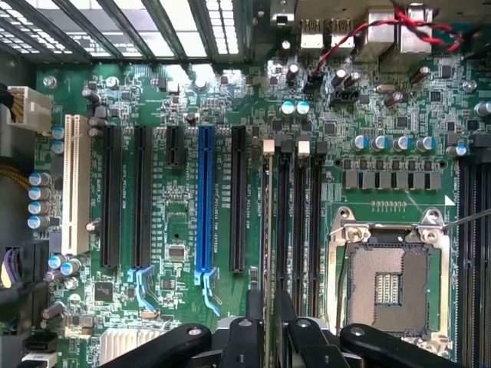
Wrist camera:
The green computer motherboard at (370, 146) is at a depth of 19 centimeters.
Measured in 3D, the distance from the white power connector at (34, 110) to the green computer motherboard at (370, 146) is 21 centimeters.
